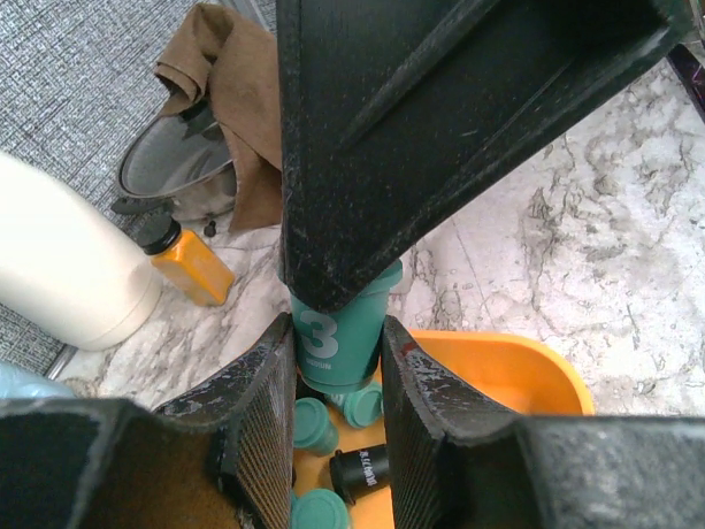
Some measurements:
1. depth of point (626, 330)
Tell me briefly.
Close to 0.317 metres.
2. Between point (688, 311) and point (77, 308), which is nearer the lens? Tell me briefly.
Point (688, 311), I think.
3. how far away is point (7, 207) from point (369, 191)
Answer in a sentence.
It's about 0.440 metres.
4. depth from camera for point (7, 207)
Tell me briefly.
0.397 metres or so.
